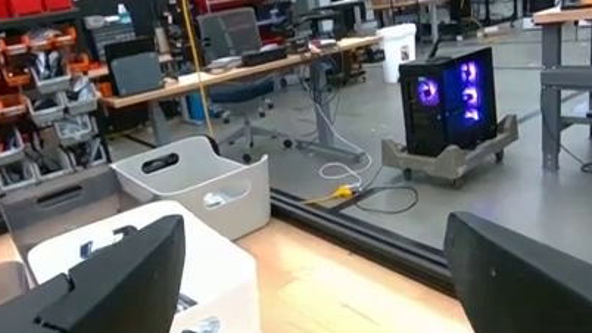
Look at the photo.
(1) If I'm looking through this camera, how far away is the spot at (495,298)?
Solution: Roughly 89 mm from the viewpoint.
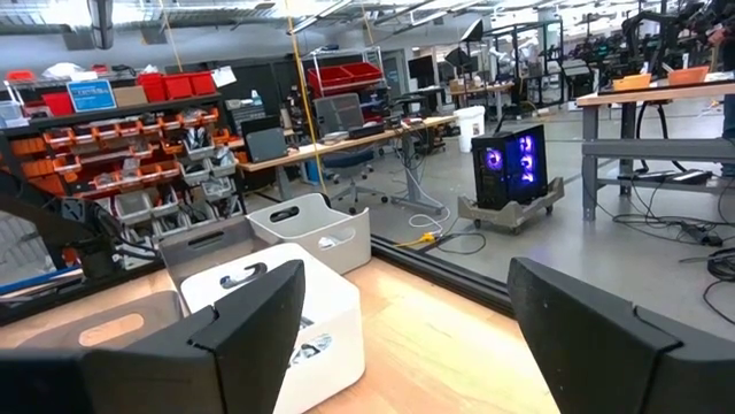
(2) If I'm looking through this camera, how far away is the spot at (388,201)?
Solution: Roughly 3278 mm from the viewpoint.
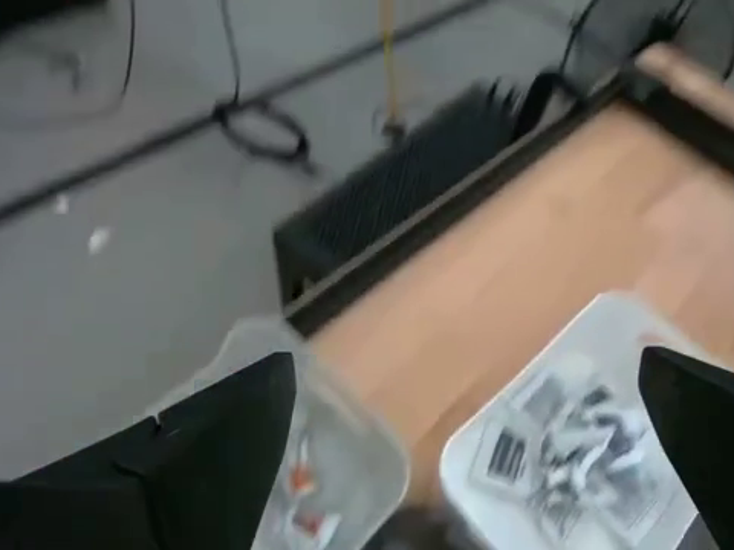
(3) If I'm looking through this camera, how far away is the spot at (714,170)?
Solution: Roughly 568 mm from the viewpoint.
